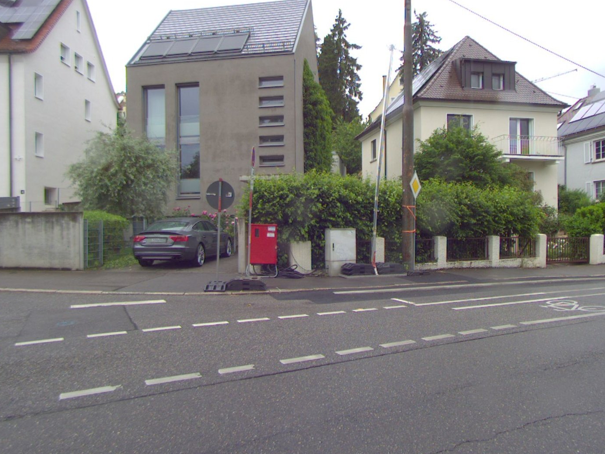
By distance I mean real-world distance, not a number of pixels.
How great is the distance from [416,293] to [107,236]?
9326 millimetres

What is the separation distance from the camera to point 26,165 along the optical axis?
72.8 feet

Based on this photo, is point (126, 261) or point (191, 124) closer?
point (126, 261)

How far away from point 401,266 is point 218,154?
10.0 m

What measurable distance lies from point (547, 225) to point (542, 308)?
19295 millimetres

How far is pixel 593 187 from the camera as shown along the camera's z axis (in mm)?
33403

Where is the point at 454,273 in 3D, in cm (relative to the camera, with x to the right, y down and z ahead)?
(423, 123, 1190)

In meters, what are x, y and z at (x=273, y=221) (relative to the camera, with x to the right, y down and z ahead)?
(-0.77, -0.13, 11.47)

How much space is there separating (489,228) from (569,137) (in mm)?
26229

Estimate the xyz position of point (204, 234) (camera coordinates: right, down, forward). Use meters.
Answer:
(-2.78, 0.19, 12.15)

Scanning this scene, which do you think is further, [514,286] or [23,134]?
[23,134]

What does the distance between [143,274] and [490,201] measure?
11270mm

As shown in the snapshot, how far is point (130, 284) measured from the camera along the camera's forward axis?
903 centimetres

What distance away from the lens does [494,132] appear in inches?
963

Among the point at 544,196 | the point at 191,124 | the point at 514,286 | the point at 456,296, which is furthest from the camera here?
the point at 544,196

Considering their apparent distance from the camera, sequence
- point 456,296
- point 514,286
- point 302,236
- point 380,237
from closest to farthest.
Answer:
point 456,296
point 514,286
point 302,236
point 380,237

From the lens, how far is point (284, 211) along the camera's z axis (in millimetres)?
11701

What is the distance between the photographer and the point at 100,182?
581 inches

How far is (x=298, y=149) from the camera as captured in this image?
1998 cm

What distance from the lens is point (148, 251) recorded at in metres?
11.8

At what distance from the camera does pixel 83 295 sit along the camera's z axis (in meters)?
7.87

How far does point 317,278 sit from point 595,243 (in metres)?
12.8
